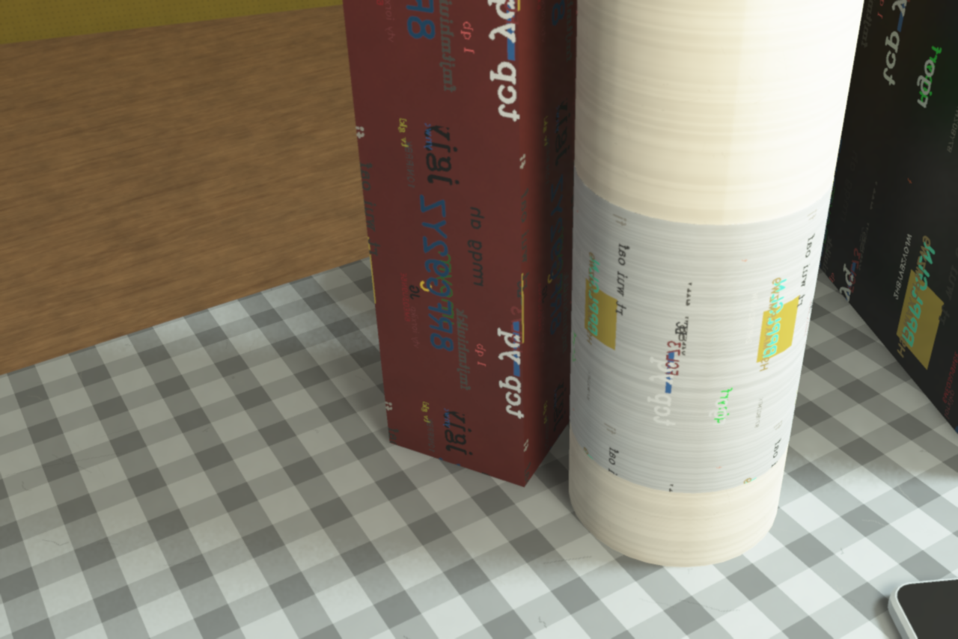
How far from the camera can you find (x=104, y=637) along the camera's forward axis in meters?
0.41

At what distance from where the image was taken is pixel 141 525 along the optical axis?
456 mm

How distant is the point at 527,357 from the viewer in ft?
1.41

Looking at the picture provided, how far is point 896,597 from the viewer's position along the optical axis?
0.40 metres

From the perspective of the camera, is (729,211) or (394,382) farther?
(394,382)

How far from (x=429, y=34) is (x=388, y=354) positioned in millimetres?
148

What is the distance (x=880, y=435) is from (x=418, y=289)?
221mm

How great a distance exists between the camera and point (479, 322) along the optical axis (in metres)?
0.43

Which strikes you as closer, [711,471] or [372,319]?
[711,471]

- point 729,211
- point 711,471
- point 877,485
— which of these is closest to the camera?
point 729,211

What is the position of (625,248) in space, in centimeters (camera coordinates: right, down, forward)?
(4.8, -2.4, 35.6)

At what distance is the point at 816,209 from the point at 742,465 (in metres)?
0.10

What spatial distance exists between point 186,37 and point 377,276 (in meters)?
2.63

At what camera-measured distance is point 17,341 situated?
1.72 metres

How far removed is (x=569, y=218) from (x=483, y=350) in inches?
2.50

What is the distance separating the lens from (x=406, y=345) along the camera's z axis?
454 millimetres

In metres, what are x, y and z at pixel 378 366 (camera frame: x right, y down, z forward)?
(-0.050, 0.023, 0.542)

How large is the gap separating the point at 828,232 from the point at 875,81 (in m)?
0.10

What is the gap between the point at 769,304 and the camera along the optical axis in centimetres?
36.1

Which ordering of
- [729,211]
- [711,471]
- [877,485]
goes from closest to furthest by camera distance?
[729,211] → [711,471] → [877,485]

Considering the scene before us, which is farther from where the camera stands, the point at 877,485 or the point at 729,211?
the point at 877,485

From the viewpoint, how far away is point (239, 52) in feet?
9.03

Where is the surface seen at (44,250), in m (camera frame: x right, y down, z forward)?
(-0.787, -0.125, 1.959)
